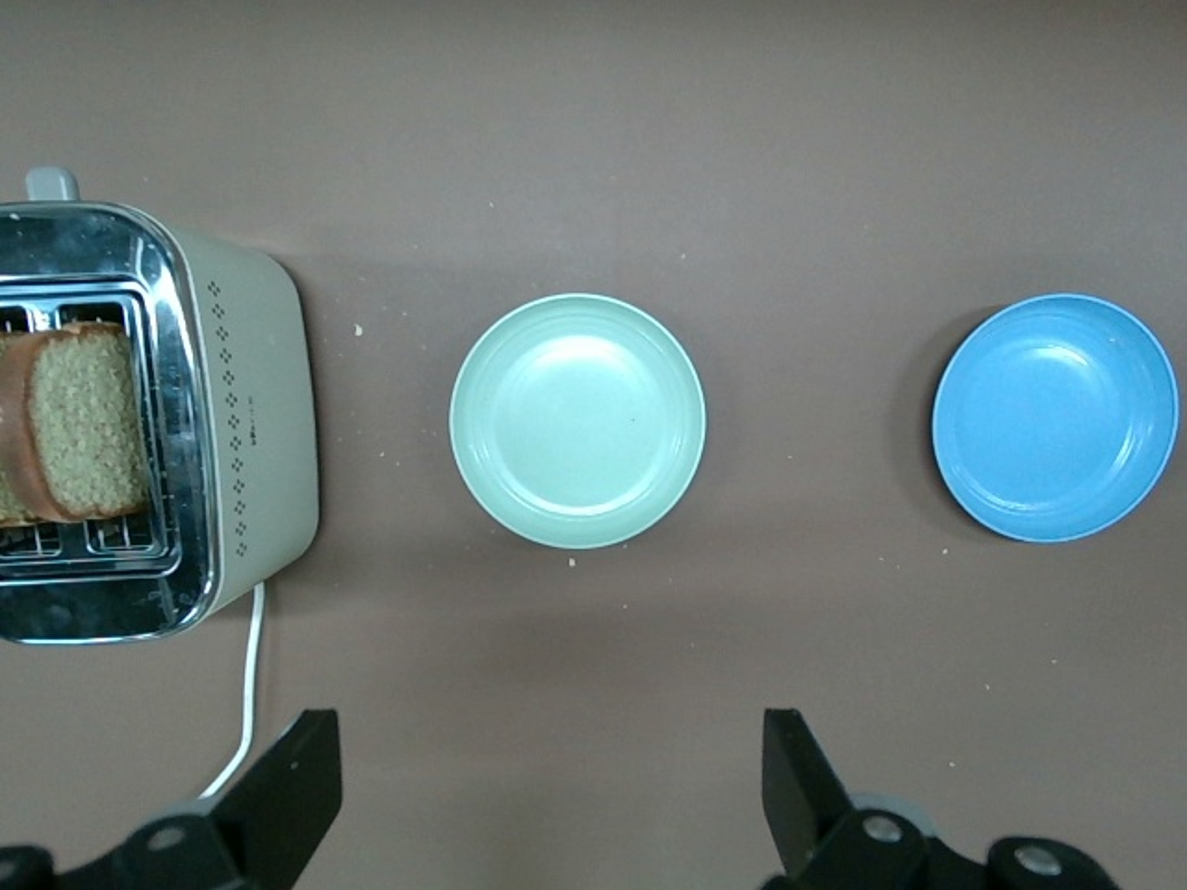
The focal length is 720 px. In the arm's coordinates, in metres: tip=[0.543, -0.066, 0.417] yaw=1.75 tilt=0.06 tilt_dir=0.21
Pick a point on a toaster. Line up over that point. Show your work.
Toaster: at (208, 310)
Where the gripper would land: (585, 455)
Gap right in the picture ≈ -0.212 m
Gap up in the picture ≈ 0.112 m
Picture right, in the arm's axes = (cos(yaw), sin(yaw)) = (cos(1.75), sin(1.75)) = (-0.178, 0.984)
Picture up, in the arm's axes = (-sin(yaw), cos(yaw)) = (-0.984, -0.178)
Move = gap right × picture right + gap up × picture up = -0.212 × (-0.178, 0.984) + 0.112 × (-0.984, -0.178) = (-0.072, -0.229) m
New position = tip + move = (0.543, -0.066) + (-0.072, -0.229) = (0.471, -0.295) m
Length of the move = √((-0.072)² + (-0.229)²) = 0.240 m
Lined up to begin with (within 0.02 m)? 0.240 ≥ 0.02, so no
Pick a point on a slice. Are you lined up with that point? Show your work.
Slice: at (71, 444)
Where the gripper would land: (585, 455)
Gap right in the picture ≈ -0.263 m
Gap up in the picture ≈ 0.042 m
Picture right, in the arm's axes = (cos(yaw), sin(yaw)) = (cos(1.75), sin(1.75)) = (-0.178, 0.984)
Picture up, in the arm's axes = (-sin(yaw), cos(yaw)) = (-0.984, -0.178)
Move = gap right × picture right + gap up × picture up = -0.263 × (-0.178, 0.984) + 0.042 × (-0.984, -0.178) = (0.005, -0.266) m
New position = tip + move = (0.543, -0.066) + (0.005, -0.266) = (0.548, -0.332) m
Length of the move = √(0.005² + (-0.266)²) = 0.266 m
Lined up (within 0.02 m)? 0.266 ≥ 0.02, so no
